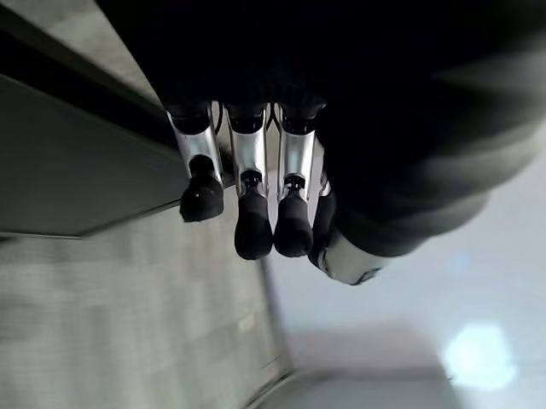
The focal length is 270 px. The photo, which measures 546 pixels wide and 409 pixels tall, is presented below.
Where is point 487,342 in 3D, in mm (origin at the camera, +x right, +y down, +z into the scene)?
(847, 494, 1075)

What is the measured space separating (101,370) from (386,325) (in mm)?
1091

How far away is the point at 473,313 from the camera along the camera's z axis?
1102 millimetres

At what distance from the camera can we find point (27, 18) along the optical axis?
11.2 centimetres

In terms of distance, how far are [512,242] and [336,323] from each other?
81.3 centimetres

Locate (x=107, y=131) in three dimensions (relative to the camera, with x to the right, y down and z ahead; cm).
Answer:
(-12.3, -6.5, 19.5)

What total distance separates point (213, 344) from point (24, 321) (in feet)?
1.998

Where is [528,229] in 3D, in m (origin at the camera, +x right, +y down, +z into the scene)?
(0.998, 0.035, 1.056)

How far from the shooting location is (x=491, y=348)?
3.505 ft

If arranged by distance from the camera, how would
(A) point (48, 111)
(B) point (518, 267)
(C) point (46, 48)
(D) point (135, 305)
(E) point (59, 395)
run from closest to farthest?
(C) point (46, 48), (A) point (48, 111), (E) point (59, 395), (D) point (135, 305), (B) point (518, 267)

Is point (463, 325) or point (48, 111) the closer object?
point (48, 111)

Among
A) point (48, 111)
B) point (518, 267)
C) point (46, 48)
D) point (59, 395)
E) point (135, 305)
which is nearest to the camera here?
point (46, 48)

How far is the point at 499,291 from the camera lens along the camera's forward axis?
1.075m

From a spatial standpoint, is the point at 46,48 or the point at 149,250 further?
the point at 149,250

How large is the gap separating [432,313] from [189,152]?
1329 millimetres

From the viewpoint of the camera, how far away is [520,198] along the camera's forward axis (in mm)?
1075

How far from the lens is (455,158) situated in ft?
0.202

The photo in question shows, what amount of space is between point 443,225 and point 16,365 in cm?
76.9

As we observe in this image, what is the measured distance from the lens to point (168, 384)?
82.2cm

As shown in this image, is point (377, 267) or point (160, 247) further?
point (160, 247)

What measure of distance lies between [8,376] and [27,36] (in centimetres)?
67.8

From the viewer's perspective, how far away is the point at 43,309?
0.582 m

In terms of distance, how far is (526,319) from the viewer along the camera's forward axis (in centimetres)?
103.3
